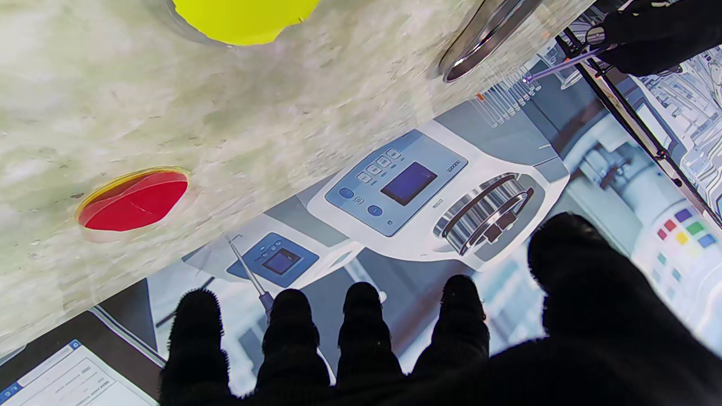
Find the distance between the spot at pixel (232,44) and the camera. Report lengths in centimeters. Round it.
17
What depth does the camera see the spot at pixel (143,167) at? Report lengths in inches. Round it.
9
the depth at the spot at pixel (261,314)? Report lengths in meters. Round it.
0.54
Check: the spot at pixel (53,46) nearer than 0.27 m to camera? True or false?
true
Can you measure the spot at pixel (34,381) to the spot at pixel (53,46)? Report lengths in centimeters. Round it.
56
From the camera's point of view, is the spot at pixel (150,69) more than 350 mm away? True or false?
false
